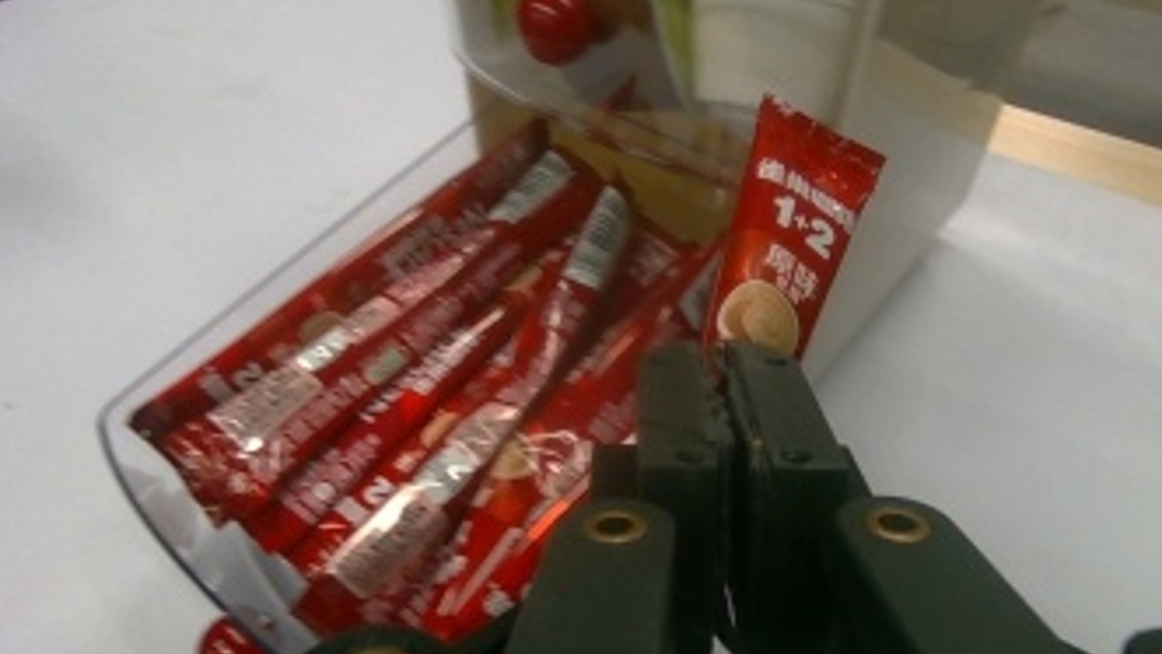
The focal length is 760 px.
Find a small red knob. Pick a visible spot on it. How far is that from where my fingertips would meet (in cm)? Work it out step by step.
Where the fingertips would meet: pixel (699, 394), depth ~ 11.2 cm
Small red knob: pixel (554, 15), depth ~ 15.8 cm
Forward = object depth - fingertip depth = 15.8 - 11.2 = 4.6 cm
Right of the fingertips ~ -2.6 cm
Down from the fingertips ~ -7.6 cm
Distance = sqrt(forward**2 + right**2 + down**2) = sqrt(4.6**2 + (-2.6)**2 + (-7.6)**2) = 9.3 cm
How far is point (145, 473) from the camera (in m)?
0.188
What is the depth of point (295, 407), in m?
0.198
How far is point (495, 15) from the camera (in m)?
0.203
